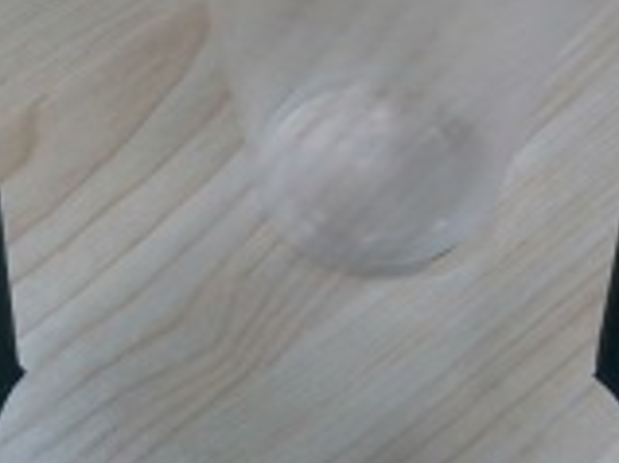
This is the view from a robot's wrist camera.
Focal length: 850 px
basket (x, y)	Not in the image.
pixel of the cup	(383,40)
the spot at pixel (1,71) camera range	197 millimeters.
